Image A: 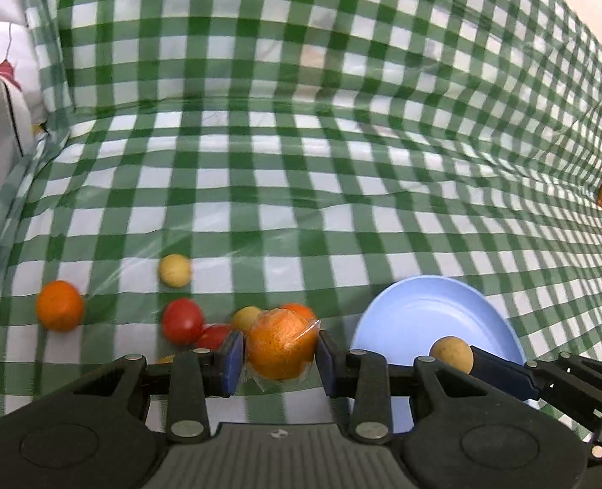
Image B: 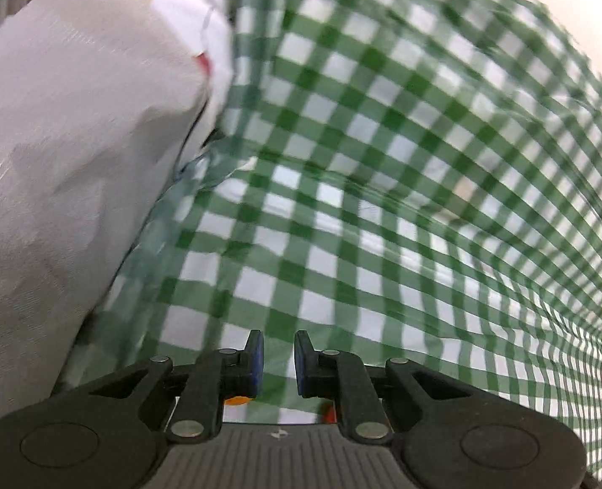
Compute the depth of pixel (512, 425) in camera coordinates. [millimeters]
51 mm
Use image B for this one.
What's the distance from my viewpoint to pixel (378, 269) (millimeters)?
360 mm
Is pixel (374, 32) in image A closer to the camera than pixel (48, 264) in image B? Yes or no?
no
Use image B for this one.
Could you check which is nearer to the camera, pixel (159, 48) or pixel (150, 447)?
pixel (150, 447)
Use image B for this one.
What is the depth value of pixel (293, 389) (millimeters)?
234 mm
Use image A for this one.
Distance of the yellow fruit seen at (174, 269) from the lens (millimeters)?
220 mm
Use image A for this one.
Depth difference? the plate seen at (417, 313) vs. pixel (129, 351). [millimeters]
72 mm
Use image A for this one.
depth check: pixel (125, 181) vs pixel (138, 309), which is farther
pixel (125, 181)
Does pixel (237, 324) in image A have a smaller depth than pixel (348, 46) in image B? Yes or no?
yes
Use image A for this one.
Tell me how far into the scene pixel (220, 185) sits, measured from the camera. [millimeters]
303 mm
